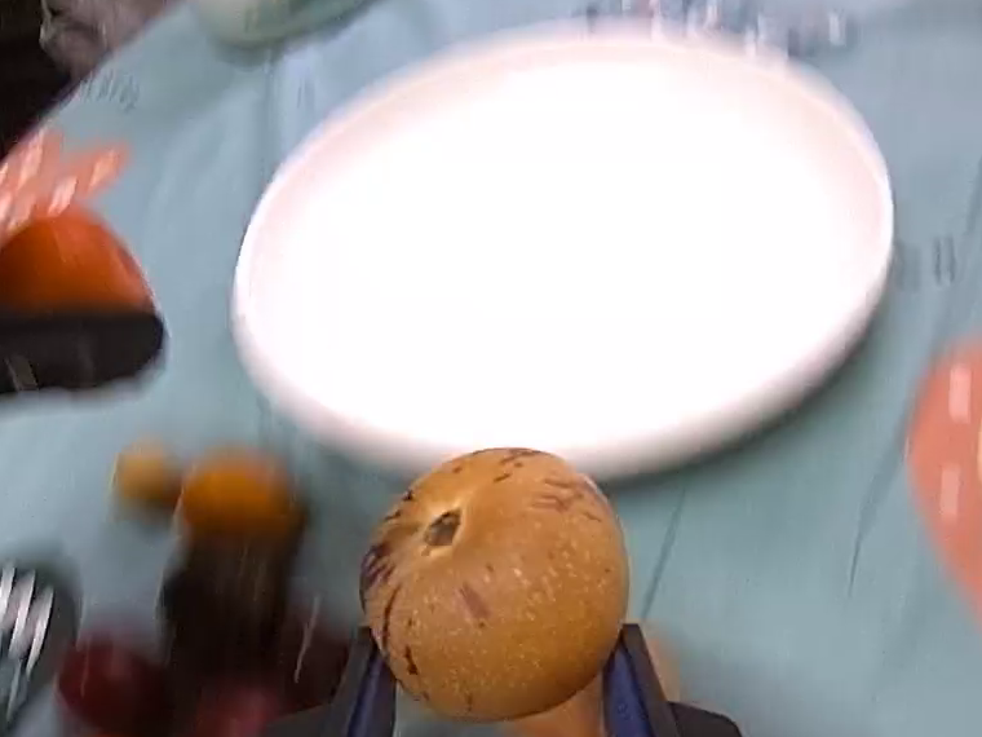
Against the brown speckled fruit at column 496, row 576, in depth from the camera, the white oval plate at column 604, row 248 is farther.
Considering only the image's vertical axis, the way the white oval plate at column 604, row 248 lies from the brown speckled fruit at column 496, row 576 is up.
